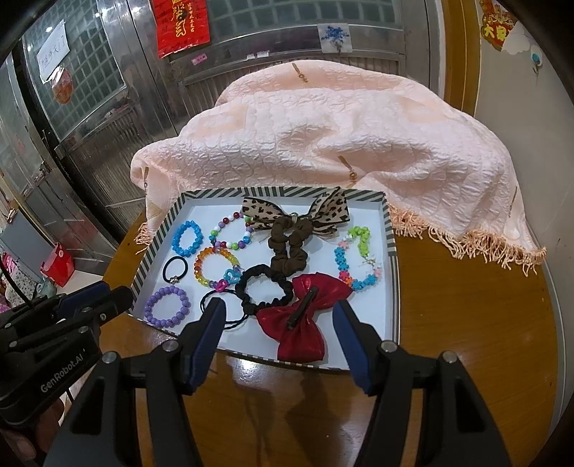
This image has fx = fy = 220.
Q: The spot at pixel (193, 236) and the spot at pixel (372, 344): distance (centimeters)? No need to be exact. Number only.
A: 31
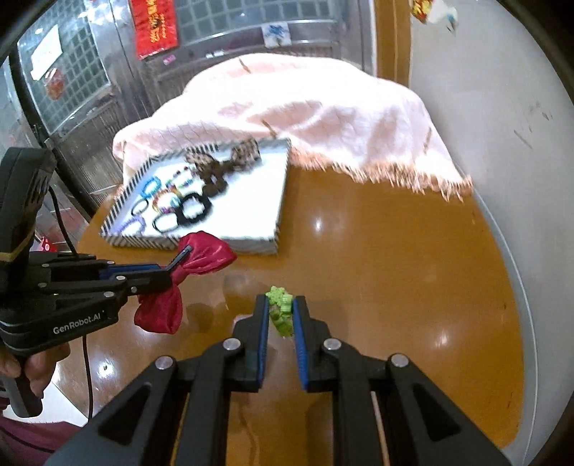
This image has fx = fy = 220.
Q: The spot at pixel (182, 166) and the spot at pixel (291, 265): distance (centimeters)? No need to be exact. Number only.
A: 34
